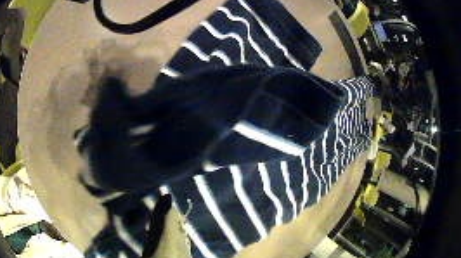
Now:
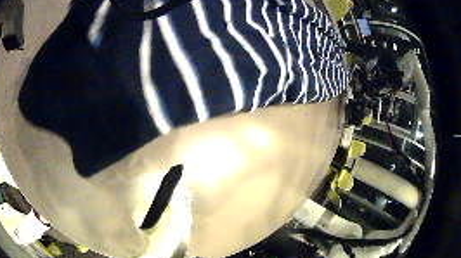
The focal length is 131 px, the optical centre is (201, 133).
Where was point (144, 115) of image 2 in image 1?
moved
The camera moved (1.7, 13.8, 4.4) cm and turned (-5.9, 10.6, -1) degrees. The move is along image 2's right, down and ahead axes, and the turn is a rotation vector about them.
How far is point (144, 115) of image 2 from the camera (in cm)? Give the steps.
In image 1: it moved, so can't triangulate
Depth ~ 10.6 cm
